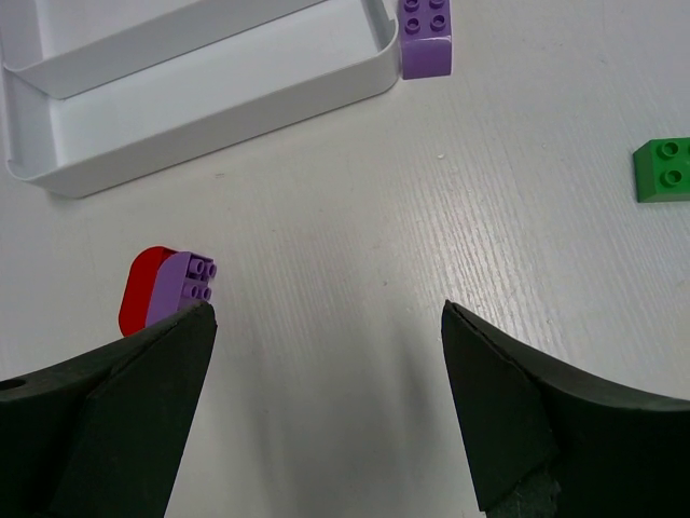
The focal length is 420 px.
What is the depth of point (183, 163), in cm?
30.4
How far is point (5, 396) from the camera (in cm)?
6.9
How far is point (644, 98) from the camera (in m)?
0.257
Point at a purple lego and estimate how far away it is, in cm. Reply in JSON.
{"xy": [425, 18], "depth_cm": 26.7}
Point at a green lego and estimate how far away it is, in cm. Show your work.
Pixel: (662, 161)
Opposite edges: (661, 139), (661, 201)
Span in pixels = 201 - 139 = 62 px
Physical span ≈ 3.4 cm
Distance from the camera = focal length · physical span / span in pixels = 420 · 3.4 / 62 = 23.0 cm
